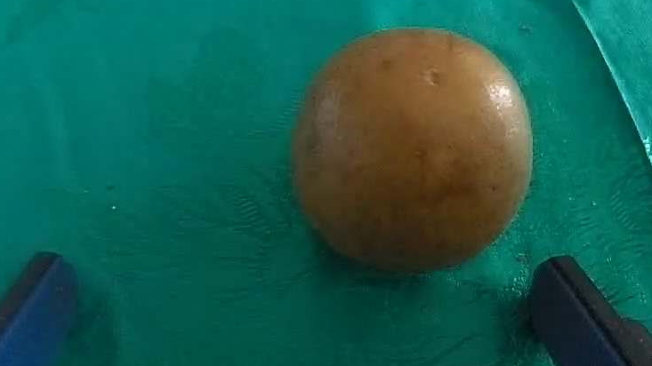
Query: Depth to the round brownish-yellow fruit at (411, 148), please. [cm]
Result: 8.6 cm
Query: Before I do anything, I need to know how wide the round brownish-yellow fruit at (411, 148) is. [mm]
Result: 43 mm
